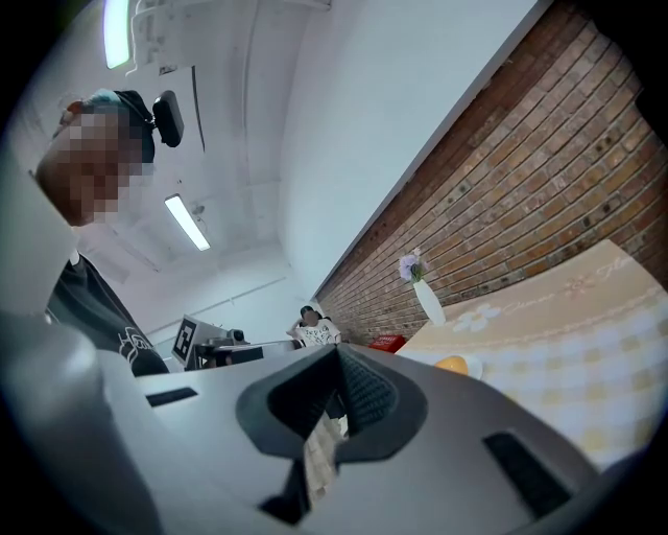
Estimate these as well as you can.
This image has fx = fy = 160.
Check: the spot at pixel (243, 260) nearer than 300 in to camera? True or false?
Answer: true
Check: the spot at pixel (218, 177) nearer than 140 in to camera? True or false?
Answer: true
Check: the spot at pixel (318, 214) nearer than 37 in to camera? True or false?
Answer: false
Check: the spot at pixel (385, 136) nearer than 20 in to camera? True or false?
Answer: false
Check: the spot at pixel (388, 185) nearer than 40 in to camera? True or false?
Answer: true
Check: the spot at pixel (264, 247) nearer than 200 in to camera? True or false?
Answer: true
